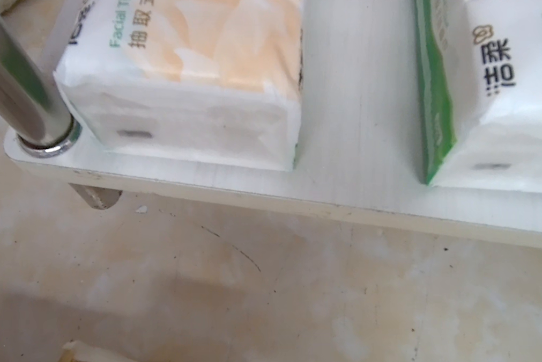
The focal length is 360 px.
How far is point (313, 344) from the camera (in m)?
0.212
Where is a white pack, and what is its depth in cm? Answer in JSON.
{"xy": [177, 73], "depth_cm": 12.4}
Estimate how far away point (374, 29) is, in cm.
20.5
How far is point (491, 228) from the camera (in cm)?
16.7
